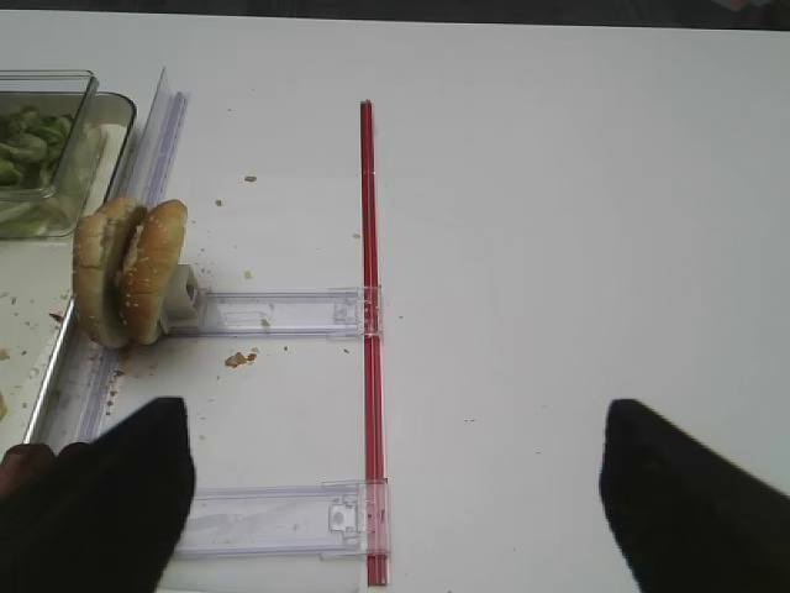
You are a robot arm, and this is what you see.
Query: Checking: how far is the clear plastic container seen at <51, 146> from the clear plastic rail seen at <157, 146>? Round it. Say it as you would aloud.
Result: three inches
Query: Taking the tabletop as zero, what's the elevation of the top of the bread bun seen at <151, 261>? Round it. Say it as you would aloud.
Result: three inches
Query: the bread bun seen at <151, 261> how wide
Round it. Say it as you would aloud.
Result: one inch
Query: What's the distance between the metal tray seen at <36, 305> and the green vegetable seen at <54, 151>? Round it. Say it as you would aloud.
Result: five inches
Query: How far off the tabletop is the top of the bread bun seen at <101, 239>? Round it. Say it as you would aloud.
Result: four inches
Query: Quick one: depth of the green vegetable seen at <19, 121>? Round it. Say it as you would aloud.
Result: eighteen inches
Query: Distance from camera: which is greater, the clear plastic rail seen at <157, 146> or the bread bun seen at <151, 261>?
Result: the clear plastic rail
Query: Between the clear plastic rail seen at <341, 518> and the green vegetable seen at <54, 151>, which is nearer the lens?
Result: the clear plastic rail
